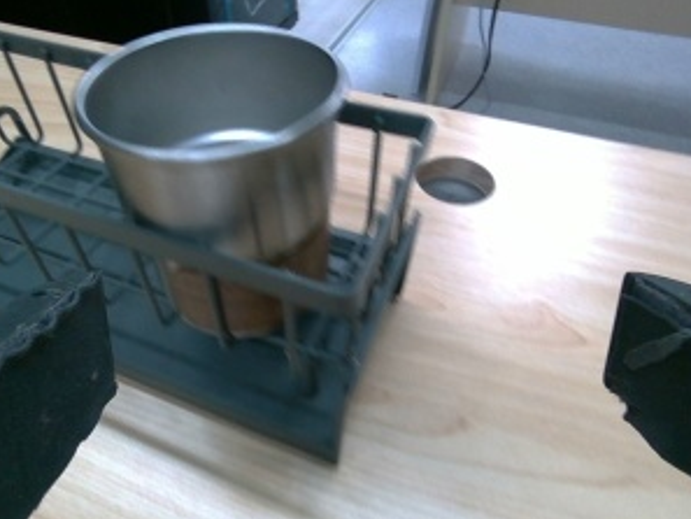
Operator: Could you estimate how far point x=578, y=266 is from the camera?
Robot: I'd estimate 281 mm.
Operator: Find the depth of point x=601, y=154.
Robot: Around 356 mm.
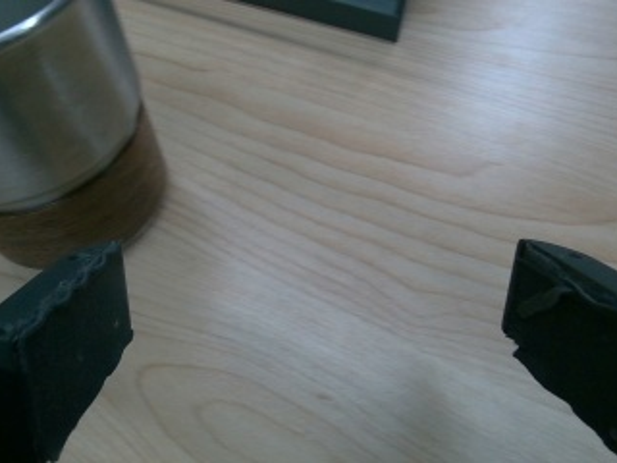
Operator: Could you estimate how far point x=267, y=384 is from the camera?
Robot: I'd estimate 123 mm.
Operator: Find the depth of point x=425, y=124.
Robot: Around 182 mm.
